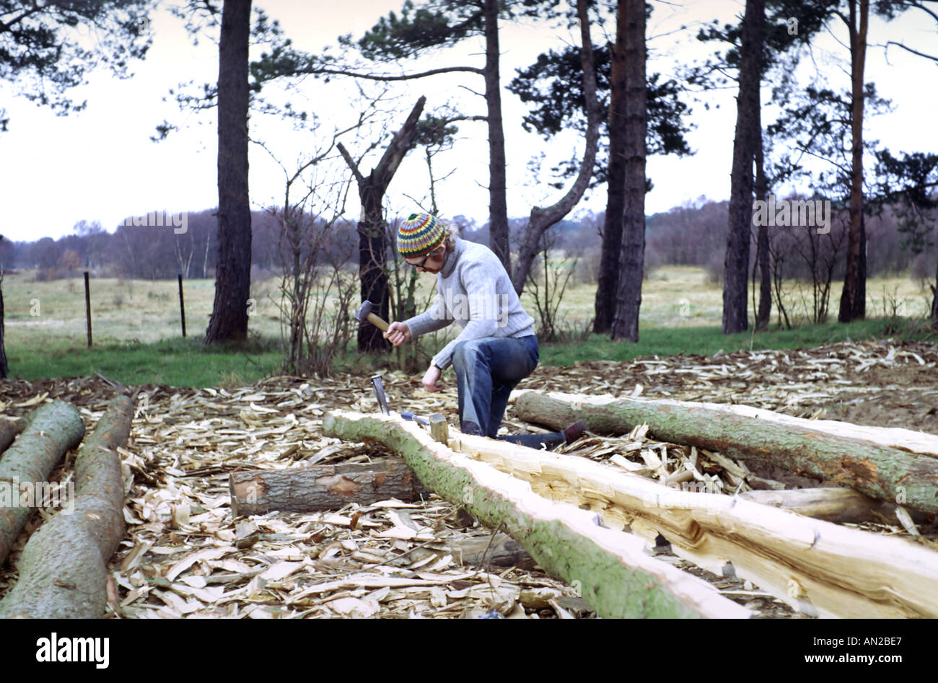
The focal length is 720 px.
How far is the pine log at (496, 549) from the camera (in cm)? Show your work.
Edge pixels: (449, 553), (529, 554)
Real size ≈ 34.4 cm
Apparent size = sqrt((529 - 449)^2 + (554 - 553)^2) = 80 px
Distance from the camera = focal length * real size / apparent size = 720 * 34.4 / 80 = 309.6 cm
